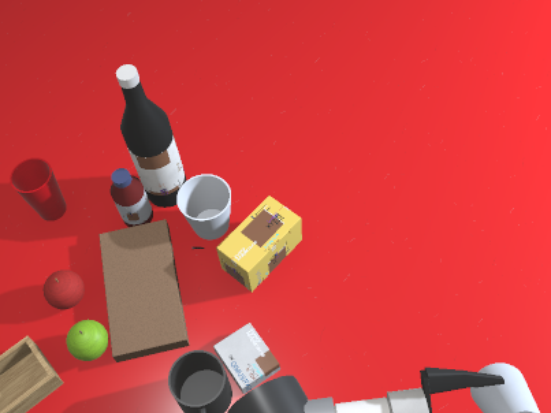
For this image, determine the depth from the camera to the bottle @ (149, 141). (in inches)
40.0 in.
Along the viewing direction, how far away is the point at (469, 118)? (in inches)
48.9 in.
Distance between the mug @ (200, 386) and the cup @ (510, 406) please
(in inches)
17.4 in.
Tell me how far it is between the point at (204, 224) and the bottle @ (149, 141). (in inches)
6.3 in.
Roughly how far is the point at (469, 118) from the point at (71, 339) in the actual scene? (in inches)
31.3 in.
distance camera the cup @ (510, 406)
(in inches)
31.1 in.
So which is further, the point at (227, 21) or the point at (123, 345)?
The point at (227, 21).
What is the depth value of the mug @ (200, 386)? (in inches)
39.3 in.
